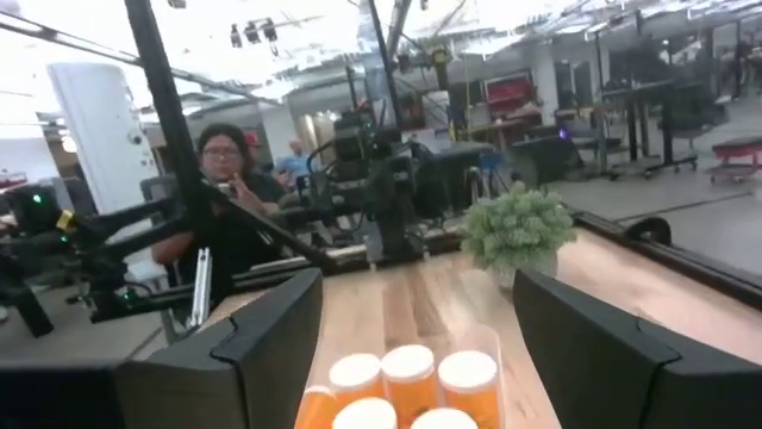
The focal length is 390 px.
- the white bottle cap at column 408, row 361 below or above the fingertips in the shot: Below.
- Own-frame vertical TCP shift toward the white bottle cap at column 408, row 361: Down.
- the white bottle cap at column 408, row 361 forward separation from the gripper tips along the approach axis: 16.7 centimeters.
